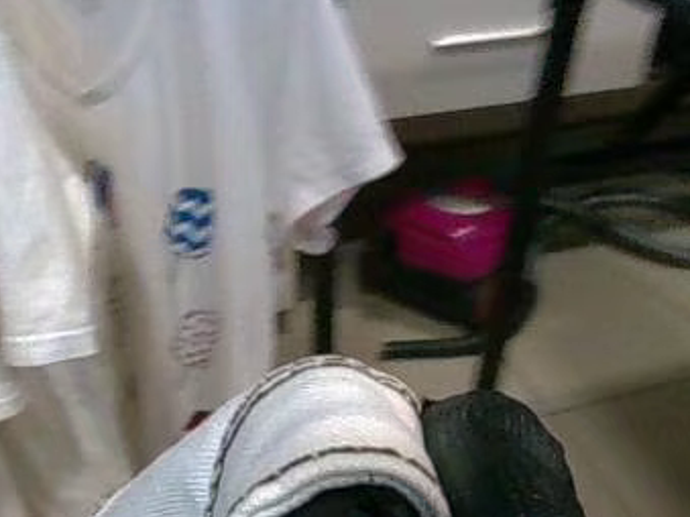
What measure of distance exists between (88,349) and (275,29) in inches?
9.25

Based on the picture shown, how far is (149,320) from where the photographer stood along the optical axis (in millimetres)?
610

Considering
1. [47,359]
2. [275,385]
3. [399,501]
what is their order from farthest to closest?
[47,359] > [275,385] > [399,501]

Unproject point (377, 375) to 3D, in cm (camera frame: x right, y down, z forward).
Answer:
(0.3, 1.3, 9.0)

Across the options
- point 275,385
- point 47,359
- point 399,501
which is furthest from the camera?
point 47,359

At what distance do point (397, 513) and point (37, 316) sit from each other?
1.533ft

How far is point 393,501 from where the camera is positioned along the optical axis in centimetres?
6.5

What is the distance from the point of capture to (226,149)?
0.571 meters

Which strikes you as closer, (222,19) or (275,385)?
(275,385)

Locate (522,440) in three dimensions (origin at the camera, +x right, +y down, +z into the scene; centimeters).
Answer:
(1.7, 1.7, 7.7)

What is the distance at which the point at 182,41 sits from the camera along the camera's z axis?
530 millimetres

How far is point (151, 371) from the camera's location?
632mm

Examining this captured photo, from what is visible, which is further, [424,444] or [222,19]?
[222,19]

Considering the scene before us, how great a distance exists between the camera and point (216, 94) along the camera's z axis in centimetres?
55.3

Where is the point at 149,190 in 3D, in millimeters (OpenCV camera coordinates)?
(-130, -44, 549)

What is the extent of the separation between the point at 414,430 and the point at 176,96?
488 mm

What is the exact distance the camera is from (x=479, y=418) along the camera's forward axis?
81 mm

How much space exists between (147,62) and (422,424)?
47.5cm

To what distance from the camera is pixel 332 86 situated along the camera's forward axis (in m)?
0.544

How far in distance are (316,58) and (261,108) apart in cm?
5.2

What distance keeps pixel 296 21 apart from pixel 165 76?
3.51 inches

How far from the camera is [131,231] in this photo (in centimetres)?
56.4
